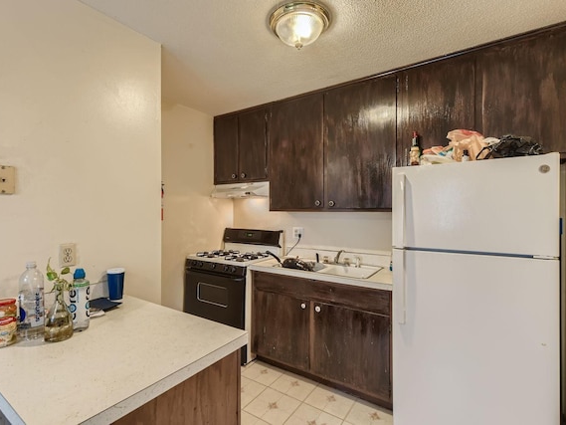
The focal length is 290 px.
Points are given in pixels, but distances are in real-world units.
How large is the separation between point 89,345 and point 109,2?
157 cm

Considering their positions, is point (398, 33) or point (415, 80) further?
point (415, 80)

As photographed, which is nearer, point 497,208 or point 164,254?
point 497,208

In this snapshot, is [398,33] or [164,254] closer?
[398,33]

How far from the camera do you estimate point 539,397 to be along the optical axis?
133 cm

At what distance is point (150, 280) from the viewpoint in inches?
67.6

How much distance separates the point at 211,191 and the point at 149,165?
1.43 meters

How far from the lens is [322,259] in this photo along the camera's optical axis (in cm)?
273

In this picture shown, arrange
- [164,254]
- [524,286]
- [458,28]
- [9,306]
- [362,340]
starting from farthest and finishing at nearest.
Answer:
[164,254]
[362,340]
[458,28]
[524,286]
[9,306]

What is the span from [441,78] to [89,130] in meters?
2.18

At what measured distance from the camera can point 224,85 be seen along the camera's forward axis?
2351 millimetres

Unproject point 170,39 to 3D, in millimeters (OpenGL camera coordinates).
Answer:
(-673, 1032, -1707)

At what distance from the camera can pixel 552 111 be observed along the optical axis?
170cm

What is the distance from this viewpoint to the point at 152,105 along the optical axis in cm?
172

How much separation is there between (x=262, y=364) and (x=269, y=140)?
2.03m

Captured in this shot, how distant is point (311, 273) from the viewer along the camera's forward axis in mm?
2221

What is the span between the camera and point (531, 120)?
5.73 ft

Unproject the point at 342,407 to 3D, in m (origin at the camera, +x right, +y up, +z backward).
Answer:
(0.41, -1.35, -2.03)

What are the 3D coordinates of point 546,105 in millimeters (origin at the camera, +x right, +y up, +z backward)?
(1496, 611, -1711)

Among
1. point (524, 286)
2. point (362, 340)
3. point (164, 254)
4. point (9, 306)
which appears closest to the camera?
point (9, 306)

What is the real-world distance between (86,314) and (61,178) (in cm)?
65

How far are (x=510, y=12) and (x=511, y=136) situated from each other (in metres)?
0.70

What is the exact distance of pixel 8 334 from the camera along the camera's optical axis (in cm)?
97
